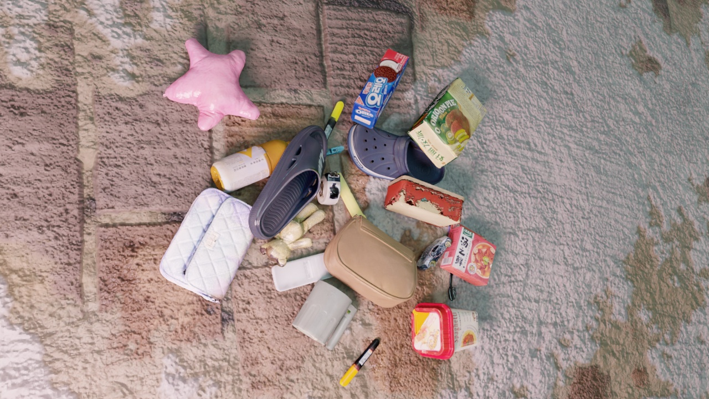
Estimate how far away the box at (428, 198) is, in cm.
115.3
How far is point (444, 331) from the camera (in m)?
1.064
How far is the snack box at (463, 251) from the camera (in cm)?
120.0
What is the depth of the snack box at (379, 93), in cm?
114.3
